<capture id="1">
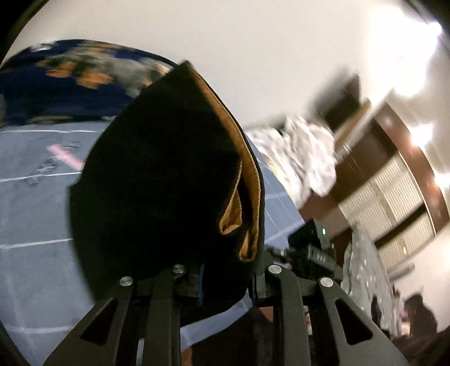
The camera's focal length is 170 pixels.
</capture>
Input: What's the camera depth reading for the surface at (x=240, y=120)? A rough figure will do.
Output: 38 in
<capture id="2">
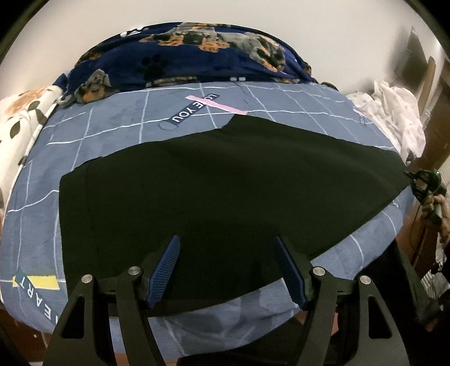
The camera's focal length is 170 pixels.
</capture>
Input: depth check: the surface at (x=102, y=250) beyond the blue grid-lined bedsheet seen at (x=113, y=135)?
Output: nope
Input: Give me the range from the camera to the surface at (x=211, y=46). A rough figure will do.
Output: 13 in
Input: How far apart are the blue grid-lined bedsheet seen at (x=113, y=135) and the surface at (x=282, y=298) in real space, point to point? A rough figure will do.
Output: 13 in
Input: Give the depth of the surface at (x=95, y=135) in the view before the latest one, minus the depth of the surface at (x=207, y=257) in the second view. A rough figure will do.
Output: 6 in
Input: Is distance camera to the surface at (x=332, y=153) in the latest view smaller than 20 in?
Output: yep
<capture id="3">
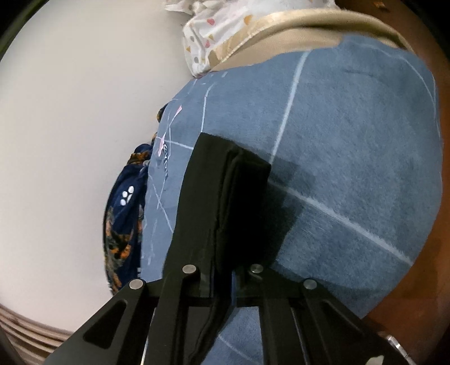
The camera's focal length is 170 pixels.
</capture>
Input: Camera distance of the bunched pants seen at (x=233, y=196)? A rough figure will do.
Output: 3 in
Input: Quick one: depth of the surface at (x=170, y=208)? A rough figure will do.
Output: 11 in
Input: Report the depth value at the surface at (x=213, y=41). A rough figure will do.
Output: 15 in
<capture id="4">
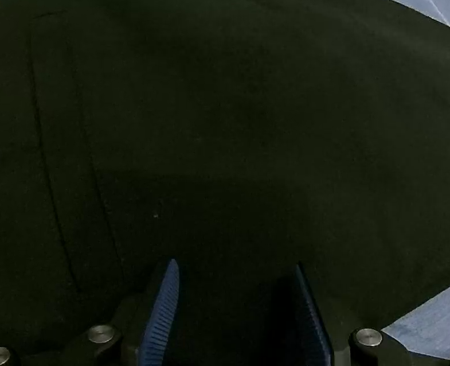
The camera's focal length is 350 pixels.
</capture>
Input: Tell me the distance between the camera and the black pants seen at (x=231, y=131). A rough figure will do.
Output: 6 in
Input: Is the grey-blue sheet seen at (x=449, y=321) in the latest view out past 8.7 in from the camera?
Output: nope
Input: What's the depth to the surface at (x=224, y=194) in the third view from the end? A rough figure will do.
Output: 7 in
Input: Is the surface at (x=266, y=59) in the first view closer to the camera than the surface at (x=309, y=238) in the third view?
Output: nope
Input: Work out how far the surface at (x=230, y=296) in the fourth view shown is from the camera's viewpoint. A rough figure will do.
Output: 5 in
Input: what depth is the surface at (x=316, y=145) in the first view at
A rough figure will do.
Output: 41 in
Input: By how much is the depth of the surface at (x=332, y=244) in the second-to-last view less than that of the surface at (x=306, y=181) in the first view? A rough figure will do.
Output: 36 in
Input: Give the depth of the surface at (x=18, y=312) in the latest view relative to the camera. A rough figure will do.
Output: 4 in
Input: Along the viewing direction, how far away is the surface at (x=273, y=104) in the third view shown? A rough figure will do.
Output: 4 in
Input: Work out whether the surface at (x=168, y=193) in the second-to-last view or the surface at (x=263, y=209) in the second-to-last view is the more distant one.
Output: the surface at (x=168, y=193) in the second-to-last view
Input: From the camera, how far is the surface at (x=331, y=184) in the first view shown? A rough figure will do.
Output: 45 in
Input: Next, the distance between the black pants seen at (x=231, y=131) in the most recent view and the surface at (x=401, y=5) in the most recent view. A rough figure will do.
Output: 8 in
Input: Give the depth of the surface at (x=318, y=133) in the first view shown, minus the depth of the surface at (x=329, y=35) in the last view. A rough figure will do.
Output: 36 in
